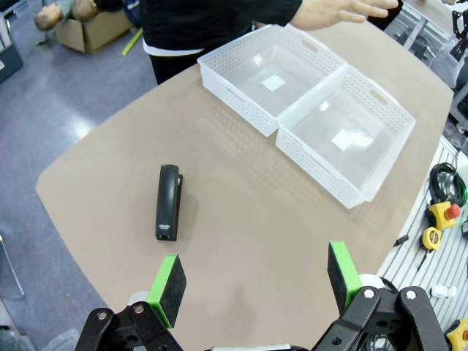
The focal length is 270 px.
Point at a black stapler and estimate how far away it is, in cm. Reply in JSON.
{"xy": [170, 190], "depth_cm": 40.1}
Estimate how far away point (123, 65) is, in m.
1.823
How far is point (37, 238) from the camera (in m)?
1.223
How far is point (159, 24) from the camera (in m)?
0.615
